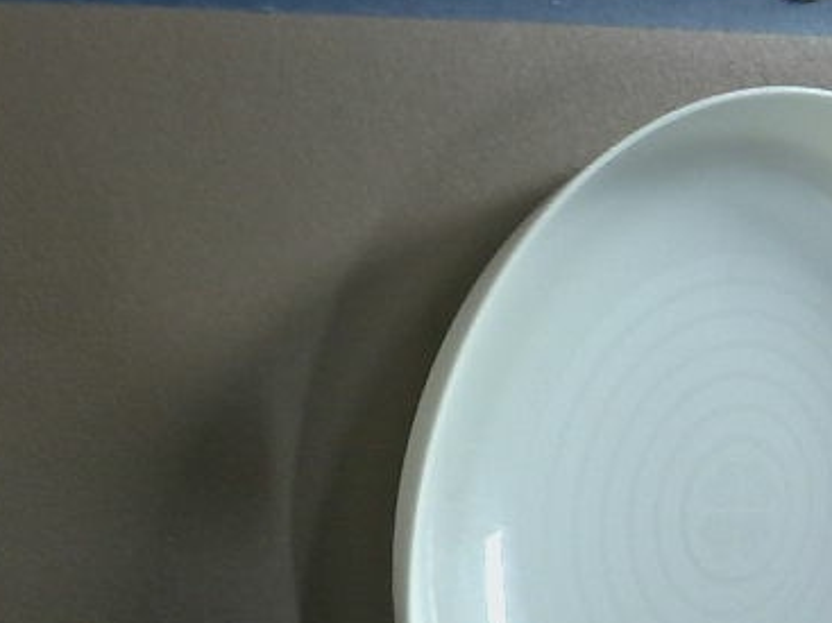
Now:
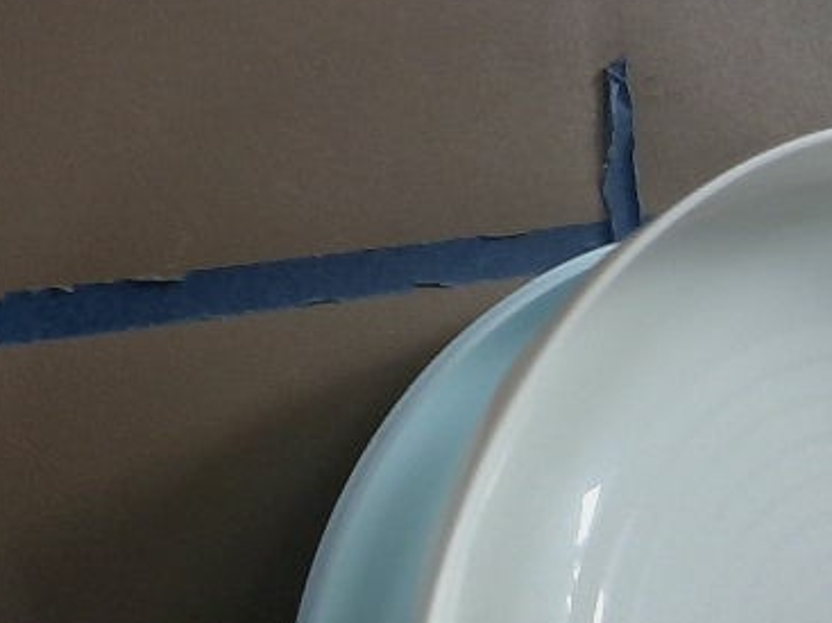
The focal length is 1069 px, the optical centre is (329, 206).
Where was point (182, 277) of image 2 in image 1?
out of view
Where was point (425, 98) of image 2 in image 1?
out of view
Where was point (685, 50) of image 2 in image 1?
out of view
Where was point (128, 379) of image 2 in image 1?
out of view
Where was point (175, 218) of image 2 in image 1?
out of view
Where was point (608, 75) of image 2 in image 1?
out of view
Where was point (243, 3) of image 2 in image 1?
out of view
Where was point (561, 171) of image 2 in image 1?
out of view
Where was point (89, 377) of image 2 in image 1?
out of view
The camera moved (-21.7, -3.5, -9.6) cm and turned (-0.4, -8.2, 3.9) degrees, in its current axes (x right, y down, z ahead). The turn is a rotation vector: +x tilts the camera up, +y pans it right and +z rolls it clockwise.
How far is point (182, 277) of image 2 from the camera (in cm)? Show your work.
Same point in image 1: out of view, so can't triangulate
Estimated depth: about 20.1 cm
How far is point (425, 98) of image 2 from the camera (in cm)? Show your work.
Same point in image 1: out of view, so can't triangulate
Estimated depth: about 21.7 cm
